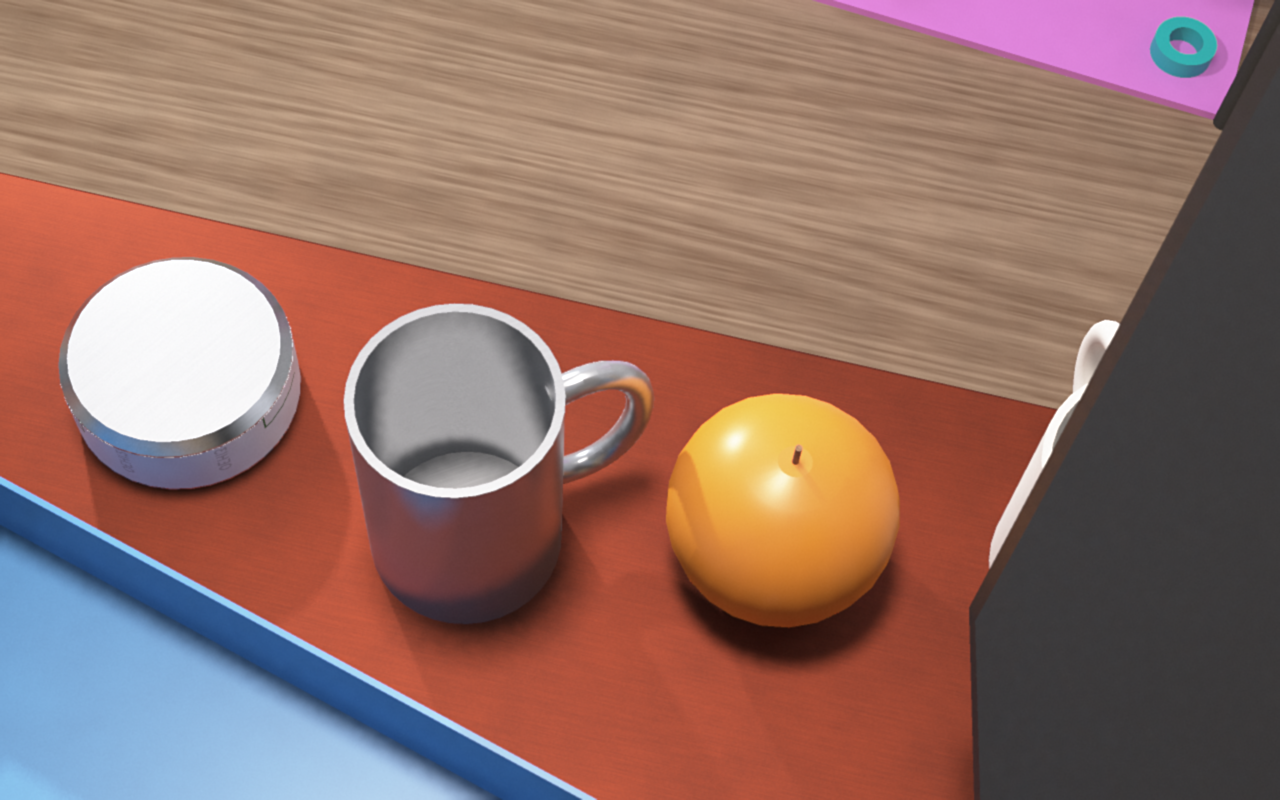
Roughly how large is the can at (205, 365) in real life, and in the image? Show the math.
Physical span ≈ 8.3 cm
Edge pixels: (69, 407), (292, 339)
Apparent span = √((292 - 69)² + (407 - 339)²) = 233 px
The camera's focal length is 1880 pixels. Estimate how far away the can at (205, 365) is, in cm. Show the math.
Depth = focal length × physical span / apparent span = 1880 × 8.3 / 233 = 67.0 cm
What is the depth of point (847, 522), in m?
0.630
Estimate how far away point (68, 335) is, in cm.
69.1
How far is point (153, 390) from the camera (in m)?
0.680
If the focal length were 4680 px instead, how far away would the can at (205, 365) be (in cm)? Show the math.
Depth = focal length × physical span / apparent span = 4680 × 8.3 / 233 = 166.7 cm
